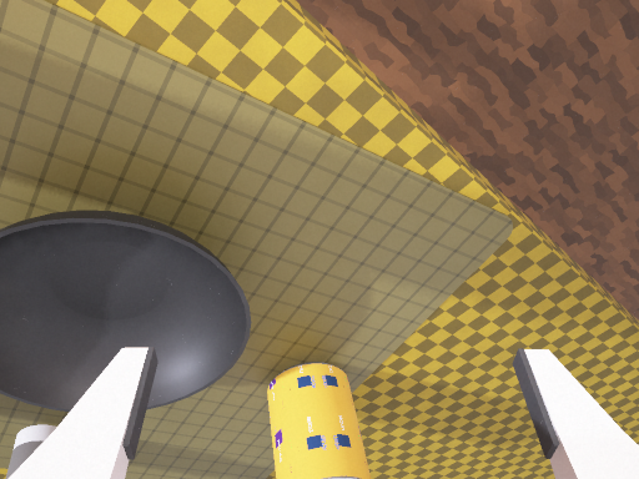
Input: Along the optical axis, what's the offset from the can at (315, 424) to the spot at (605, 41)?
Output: approximately 0.720 metres
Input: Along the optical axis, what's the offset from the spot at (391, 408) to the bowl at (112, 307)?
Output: approximately -0.166 metres
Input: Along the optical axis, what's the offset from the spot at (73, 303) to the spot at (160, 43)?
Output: approximately -0.105 metres
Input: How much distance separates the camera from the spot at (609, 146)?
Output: approximately 1.354 metres
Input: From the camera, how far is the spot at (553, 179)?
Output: approximately 1.395 metres
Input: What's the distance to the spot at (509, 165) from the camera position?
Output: approximately 1.343 metres
